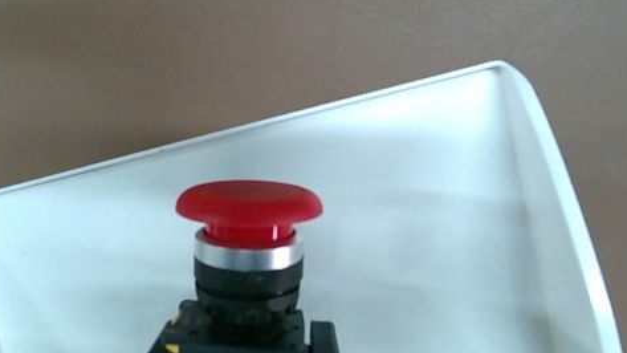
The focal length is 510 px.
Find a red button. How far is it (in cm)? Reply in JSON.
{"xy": [251, 215], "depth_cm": 13.9}
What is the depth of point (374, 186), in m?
0.208
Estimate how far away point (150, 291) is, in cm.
24.6
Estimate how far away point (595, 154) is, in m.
0.323
